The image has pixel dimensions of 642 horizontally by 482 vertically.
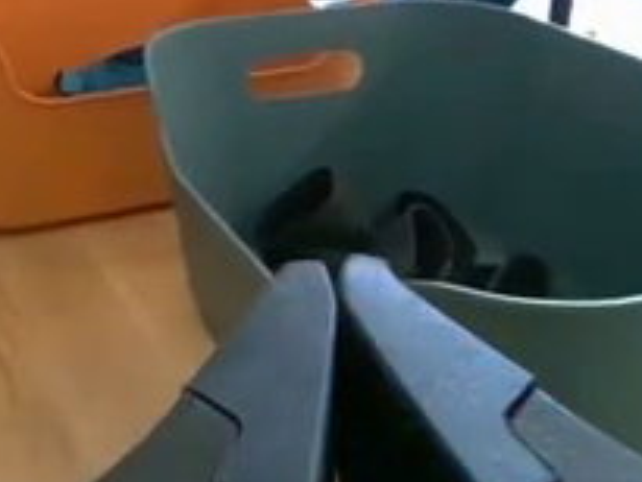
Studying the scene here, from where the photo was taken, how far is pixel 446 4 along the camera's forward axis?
0.497m

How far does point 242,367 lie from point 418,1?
1.441ft

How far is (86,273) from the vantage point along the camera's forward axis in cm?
48.8

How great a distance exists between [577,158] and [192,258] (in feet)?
0.574

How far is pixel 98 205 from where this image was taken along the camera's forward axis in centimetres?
52.9

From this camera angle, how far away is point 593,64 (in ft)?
1.459

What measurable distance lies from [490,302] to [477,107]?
0.907 ft

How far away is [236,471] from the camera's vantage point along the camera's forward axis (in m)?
0.064

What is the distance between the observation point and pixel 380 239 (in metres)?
0.407

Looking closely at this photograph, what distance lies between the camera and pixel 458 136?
0.512 m

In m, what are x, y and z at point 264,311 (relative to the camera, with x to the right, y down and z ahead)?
(-0.005, 0.006, 0.091)

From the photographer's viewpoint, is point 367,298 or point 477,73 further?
point 477,73

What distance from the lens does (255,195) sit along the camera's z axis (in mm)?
493

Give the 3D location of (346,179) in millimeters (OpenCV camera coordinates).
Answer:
(12, -31, 513)

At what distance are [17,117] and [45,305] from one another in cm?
9.2

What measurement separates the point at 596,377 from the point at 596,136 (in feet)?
0.698

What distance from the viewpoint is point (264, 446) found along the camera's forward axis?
2.64 inches

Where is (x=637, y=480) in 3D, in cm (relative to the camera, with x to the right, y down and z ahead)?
(1.9, 1.4, 6.5)

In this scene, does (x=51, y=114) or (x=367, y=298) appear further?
(x=51, y=114)

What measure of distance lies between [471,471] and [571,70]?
1.356 feet
